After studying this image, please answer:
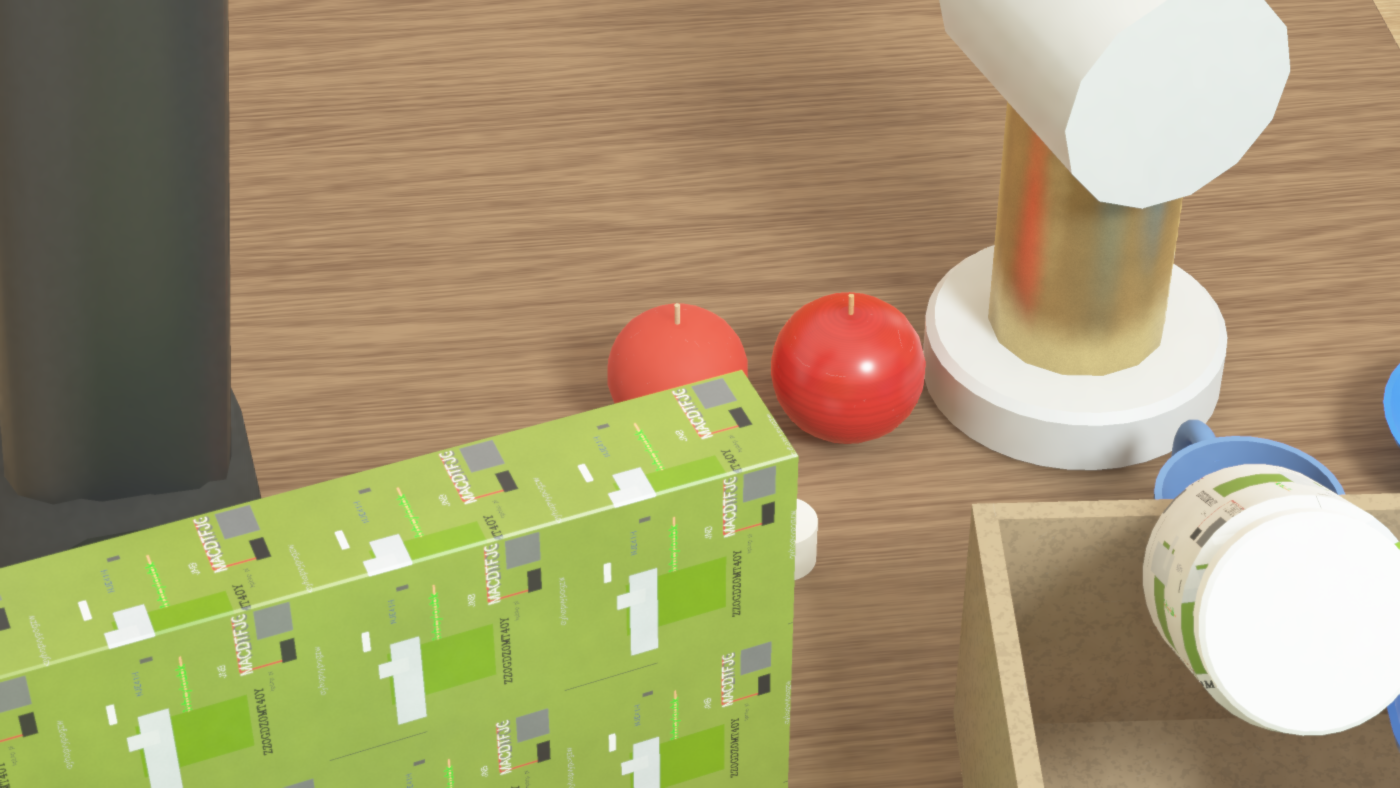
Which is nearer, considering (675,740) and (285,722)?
(285,722)

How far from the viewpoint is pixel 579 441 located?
3.227ft

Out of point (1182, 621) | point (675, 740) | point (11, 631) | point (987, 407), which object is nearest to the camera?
point (11, 631)

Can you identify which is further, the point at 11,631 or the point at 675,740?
the point at 675,740

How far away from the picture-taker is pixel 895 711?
3.803 feet

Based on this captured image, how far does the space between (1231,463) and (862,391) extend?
168 millimetres

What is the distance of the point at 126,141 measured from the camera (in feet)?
2.988

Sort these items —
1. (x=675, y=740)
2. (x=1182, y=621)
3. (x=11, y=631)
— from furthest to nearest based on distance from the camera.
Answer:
(x=675, y=740) > (x=1182, y=621) > (x=11, y=631)

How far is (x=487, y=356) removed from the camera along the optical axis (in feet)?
4.373

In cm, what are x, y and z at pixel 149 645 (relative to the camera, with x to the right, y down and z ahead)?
(-18.1, 8.3, 91.4)

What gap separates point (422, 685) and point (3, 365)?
0.622 ft

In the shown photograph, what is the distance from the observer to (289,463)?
127.5 cm

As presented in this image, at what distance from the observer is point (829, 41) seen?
1538 millimetres

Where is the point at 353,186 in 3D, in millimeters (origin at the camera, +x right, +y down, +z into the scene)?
(-179, -107, 1436)

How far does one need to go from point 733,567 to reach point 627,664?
0.054 metres

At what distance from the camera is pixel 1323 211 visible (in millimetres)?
1420

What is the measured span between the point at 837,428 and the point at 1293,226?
11.91 inches

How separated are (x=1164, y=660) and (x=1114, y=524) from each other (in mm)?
82

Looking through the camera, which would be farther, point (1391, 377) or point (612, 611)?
point (1391, 377)

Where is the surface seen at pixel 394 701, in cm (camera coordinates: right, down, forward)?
(-10.7, 10.8, 97.6)

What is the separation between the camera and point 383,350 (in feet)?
4.384

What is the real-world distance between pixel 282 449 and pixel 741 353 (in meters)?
0.216

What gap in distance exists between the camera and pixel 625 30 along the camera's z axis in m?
1.546
